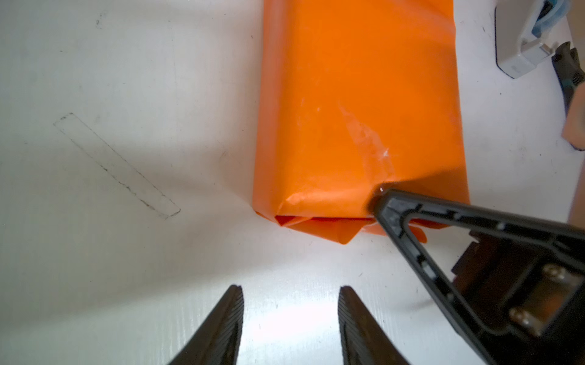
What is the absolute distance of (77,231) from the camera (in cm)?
12.5

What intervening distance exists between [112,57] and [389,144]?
0.20 metres

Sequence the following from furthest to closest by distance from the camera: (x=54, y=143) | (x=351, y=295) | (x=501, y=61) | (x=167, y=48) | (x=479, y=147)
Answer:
(x=501, y=61) > (x=479, y=147) > (x=167, y=48) > (x=54, y=143) > (x=351, y=295)

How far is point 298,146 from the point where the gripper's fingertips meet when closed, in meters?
0.07

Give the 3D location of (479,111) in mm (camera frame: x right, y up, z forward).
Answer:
(262, 93, 284)

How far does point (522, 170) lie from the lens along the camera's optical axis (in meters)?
0.30

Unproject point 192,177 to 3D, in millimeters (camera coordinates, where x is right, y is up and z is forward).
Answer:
(-72, 3, 150)

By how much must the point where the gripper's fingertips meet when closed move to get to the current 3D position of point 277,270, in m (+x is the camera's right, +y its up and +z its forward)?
(-0.011, -0.016, 0.068)

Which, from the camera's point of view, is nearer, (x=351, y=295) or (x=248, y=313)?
(x=351, y=295)

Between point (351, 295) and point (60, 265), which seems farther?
point (60, 265)

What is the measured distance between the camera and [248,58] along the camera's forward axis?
0.577 ft

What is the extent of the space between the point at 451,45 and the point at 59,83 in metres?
0.28

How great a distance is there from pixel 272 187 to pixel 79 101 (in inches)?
5.51

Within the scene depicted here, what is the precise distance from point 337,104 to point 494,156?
29.9cm

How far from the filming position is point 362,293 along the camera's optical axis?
0.611ft

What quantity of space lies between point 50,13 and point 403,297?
34.9 cm

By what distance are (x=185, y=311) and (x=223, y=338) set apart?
0.298ft

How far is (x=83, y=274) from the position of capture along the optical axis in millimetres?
124

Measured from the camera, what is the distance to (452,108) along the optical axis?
0.495ft

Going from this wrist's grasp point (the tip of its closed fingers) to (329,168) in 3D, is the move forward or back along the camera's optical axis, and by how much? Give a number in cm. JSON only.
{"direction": "forward", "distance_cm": 2.2}

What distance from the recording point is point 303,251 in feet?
0.56

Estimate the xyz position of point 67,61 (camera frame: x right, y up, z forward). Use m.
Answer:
(-0.147, 0.075, 0.134)

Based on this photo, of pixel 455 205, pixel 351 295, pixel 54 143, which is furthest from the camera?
pixel 54 143

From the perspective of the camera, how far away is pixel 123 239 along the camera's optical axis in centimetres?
13.2

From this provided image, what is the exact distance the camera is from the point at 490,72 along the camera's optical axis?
0.31 metres

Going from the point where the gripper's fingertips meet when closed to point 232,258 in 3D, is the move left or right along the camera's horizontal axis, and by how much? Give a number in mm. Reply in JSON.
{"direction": "left", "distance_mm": 44}

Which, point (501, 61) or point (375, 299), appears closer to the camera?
point (375, 299)
